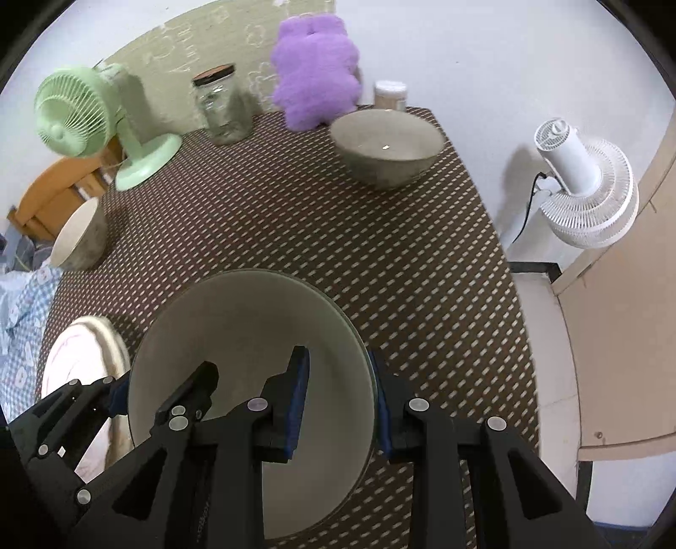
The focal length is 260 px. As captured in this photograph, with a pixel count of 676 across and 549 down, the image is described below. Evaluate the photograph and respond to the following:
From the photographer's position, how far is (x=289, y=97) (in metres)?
0.314

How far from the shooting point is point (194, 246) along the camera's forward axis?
0.267 meters

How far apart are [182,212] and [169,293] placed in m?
0.128

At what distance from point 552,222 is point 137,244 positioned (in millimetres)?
756

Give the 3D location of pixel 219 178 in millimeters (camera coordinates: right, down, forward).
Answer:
(-168, -161, 324)

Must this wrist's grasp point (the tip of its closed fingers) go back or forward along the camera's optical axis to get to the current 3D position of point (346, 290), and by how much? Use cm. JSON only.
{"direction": "forward", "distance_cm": 10.2}

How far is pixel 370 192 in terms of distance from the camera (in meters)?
0.286

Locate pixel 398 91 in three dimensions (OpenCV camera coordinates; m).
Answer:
(0.097, -0.307, 0.308)

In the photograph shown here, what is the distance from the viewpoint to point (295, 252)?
0.251m

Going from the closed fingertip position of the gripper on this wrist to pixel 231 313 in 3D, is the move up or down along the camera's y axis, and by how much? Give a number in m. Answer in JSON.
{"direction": "up", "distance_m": 0.024}

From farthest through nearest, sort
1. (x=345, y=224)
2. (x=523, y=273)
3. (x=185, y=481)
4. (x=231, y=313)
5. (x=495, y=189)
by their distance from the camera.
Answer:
(x=523, y=273), (x=495, y=189), (x=345, y=224), (x=231, y=313), (x=185, y=481)

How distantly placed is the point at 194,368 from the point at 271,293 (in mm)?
66

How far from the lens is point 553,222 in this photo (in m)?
0.396

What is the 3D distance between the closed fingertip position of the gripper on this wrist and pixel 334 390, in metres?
0.023

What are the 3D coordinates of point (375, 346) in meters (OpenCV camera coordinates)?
(0.032, 0.046, 0.204)

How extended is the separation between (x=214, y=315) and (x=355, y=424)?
9.0 centimetres

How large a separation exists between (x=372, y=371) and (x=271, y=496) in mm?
81

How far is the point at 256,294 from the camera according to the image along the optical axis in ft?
0.403

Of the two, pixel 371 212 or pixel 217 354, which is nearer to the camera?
pixel 217 354

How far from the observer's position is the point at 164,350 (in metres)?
0.116

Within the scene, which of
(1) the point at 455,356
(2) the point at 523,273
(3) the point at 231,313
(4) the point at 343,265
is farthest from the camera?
(2) the point at 523,273

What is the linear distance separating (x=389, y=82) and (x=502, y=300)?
14.61 inches

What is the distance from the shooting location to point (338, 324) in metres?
0.102

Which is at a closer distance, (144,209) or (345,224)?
(345,224)

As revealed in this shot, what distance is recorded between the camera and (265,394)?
0.085 meters

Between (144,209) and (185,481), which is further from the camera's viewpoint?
(144,209)

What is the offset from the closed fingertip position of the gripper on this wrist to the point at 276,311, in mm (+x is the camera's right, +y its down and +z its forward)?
(-30, -26, -4)
